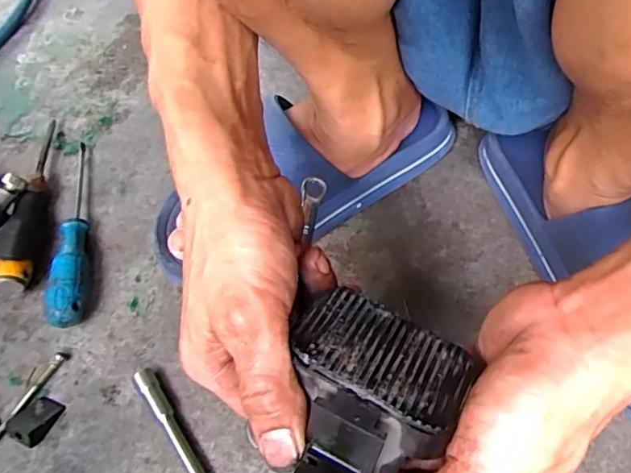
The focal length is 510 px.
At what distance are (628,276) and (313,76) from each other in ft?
0.72

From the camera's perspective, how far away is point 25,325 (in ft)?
1.41

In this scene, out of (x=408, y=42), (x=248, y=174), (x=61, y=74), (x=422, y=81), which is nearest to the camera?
(x=248, y=174)

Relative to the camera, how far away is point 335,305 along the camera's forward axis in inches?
9.18

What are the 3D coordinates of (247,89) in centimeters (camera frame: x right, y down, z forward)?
(-3.6, -7.9, 27.7)

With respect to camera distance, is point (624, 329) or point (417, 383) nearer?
point (624, 329)

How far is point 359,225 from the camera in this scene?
17.34 inches

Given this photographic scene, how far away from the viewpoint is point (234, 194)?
0.757ft

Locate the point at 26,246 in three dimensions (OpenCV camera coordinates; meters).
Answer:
(-0.236, 0.008, 0.452)

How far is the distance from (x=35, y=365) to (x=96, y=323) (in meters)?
0.05

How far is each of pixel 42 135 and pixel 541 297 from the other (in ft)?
1.73

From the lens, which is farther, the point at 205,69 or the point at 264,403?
the point at 205,69

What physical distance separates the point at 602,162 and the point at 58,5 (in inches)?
28.30

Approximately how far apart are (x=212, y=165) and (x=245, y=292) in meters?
0.06

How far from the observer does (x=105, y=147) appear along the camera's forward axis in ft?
1.74

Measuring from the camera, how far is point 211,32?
0.27 m

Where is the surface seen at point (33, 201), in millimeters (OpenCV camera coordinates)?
(-245, -31, 479)

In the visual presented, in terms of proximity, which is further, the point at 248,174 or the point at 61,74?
the point at 61,74

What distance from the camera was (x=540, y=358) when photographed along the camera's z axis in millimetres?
183

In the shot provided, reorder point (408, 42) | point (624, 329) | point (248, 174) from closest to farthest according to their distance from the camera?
point (624, 329), point (248, 174), point (408, 42)

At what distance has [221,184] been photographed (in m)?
0.23

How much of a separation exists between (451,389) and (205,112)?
167 millimetres

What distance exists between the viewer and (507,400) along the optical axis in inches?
7.07
